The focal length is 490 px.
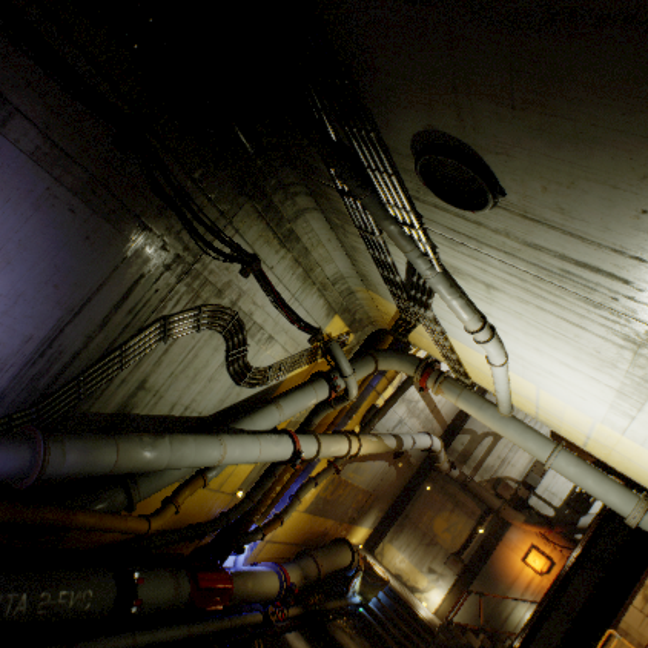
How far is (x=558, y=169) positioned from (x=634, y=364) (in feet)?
9.50

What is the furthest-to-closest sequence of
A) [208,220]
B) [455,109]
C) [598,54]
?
1. [208,220]
2. [455,109]
3. [598,54]

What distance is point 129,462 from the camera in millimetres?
6102

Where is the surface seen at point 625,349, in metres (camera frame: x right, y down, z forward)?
(3.03, 0.23, 5.36)

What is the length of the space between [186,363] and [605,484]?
7.84 m

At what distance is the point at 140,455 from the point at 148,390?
1.44 meters

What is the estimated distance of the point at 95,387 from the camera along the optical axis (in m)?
6.55

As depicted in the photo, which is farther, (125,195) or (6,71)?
(125,195)

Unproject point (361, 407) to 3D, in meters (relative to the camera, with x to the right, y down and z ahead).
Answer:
(0.99, 2.29, 14.18)

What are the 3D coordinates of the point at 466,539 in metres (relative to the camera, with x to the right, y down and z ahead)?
(5.43, 8.35, 20.70)

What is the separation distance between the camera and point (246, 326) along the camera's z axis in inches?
334

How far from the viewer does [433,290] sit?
281 inches

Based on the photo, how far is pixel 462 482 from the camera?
20.9m

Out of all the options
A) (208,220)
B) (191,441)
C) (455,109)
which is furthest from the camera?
(191,441)

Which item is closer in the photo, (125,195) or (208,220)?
(125,195)

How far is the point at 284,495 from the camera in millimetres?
13828

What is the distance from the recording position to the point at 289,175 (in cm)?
708

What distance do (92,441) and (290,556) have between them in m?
11.9

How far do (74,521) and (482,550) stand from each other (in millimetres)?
18077

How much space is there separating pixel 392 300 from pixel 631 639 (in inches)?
643

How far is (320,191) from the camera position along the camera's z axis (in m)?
6.99

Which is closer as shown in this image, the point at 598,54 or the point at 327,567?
the point at 598,54

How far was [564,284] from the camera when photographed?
4.99m
